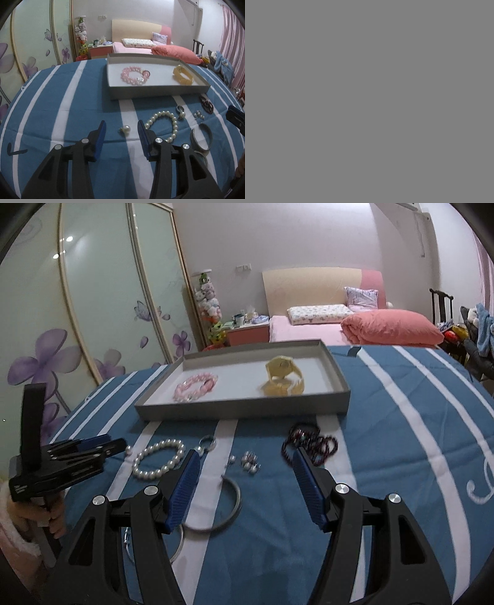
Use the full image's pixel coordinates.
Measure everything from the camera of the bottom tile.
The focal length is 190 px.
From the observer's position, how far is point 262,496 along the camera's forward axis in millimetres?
161

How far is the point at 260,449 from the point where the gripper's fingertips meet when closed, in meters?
0.08

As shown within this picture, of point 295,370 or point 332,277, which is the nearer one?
point 295,370

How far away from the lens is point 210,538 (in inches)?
5.25

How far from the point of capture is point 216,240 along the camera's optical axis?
158.8 cm

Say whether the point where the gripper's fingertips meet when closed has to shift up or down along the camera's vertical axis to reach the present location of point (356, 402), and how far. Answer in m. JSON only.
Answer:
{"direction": "up", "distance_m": 0.039}

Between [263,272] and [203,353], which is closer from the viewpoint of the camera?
[203,353]

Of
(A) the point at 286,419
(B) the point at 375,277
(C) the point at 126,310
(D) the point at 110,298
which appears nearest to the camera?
(A) the point at 286,419

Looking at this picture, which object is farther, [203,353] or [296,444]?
[203,353]

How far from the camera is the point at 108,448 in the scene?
0.584ft

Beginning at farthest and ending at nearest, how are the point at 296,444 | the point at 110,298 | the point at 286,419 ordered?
the point at 110,298, the point at 286,419, the point at 296,444

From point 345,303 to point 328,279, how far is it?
1.114ft

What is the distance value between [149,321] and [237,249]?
131.2cm

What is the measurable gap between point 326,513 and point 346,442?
0.483 feet

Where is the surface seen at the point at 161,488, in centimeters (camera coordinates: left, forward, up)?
(3.8, 7.3, -3.8)

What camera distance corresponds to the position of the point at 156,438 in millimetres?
256

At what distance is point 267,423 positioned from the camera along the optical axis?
0.790 ft

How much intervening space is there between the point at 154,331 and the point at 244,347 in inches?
54.04

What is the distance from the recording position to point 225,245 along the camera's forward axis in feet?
5.33

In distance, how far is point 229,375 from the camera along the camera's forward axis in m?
0.37

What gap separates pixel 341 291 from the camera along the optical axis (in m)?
1.68

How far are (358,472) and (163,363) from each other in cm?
169.8

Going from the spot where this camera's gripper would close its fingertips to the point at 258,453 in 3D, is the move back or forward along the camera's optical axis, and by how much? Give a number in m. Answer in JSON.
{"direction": "forward", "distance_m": 0.076}

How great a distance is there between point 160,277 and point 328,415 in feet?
6.31

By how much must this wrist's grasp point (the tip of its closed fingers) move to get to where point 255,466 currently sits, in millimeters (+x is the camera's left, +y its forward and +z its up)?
(-7, 58, -28)

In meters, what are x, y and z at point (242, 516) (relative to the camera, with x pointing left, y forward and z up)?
(0.004, 0.148, -0.099)

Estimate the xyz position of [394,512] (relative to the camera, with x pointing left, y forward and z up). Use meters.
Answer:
(-0.060, 0.051, -0.044)
